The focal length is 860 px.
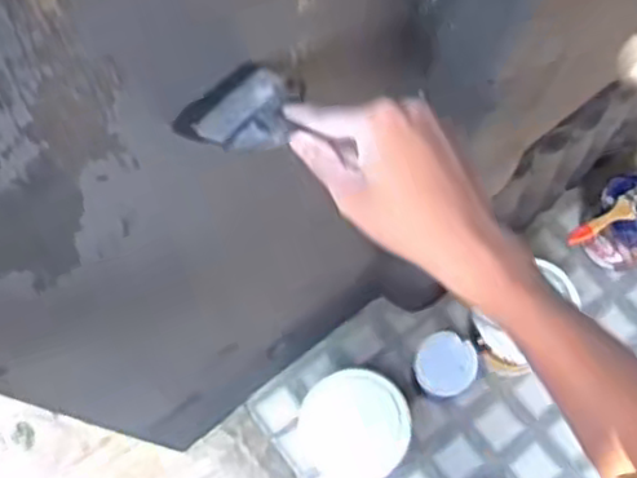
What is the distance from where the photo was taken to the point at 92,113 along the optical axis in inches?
20.47

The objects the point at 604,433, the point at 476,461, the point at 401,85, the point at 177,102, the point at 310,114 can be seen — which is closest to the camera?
the point at 604,433

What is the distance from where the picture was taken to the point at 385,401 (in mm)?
1443

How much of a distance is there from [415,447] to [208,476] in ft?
1.296

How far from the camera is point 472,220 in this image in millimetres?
465

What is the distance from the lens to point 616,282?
1715mm

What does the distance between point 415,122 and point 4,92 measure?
0.218 m

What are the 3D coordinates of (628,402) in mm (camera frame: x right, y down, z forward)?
(169, 89, 458)

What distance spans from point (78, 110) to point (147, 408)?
738 mm

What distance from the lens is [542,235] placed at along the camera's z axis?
1.751 m

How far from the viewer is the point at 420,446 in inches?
63.79

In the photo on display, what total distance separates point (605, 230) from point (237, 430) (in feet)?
2.568

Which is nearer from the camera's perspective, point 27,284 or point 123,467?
point 27,284

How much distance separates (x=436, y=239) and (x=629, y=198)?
1207 millimetres

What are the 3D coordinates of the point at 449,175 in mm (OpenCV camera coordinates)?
(72, -35, 468)

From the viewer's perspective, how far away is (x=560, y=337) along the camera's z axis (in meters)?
0.462

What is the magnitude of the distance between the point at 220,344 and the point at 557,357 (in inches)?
31.94

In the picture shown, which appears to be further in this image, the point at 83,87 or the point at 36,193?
the point at 36,193

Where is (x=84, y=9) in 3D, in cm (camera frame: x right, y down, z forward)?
(-11.7, -11.5, 43.7)

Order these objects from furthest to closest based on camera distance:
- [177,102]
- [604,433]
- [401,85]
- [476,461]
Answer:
[476,461]
[401,85]
[177,102]
[604,433]

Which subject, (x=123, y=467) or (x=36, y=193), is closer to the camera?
(x=36, y=193)

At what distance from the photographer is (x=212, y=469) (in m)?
1.627

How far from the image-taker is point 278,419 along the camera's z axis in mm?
1655
